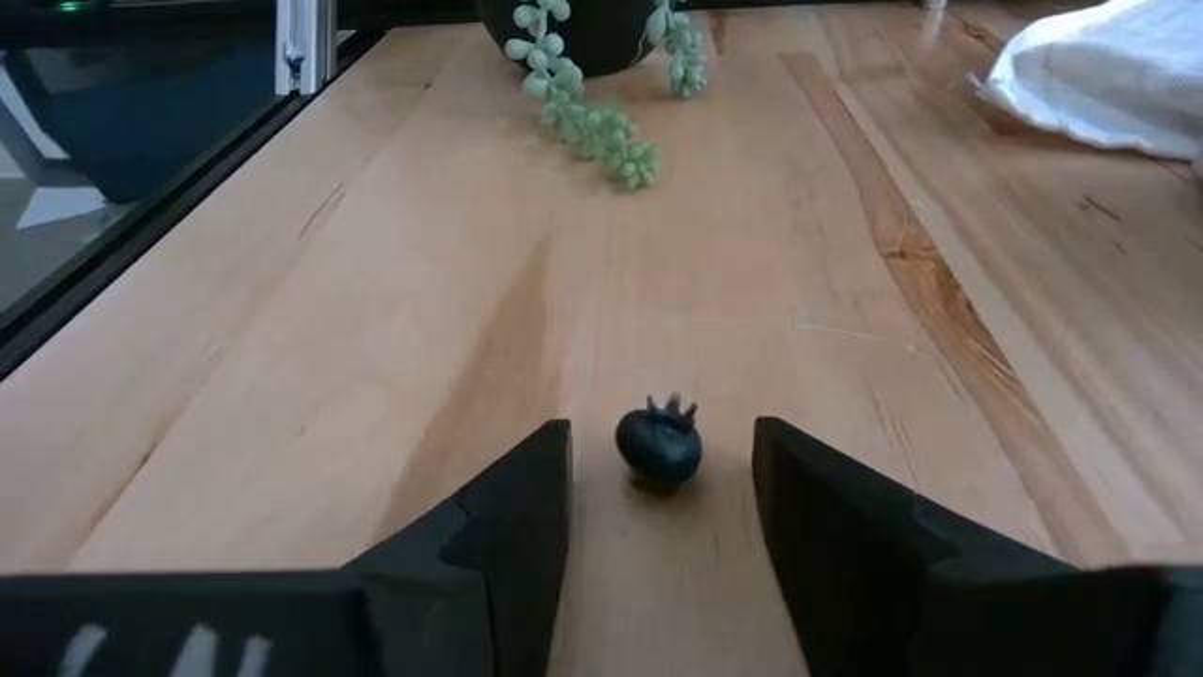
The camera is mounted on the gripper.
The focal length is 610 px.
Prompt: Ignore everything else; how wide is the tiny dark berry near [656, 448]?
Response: 1.5 centimetres

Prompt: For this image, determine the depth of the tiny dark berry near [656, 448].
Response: 10.4 centimetres

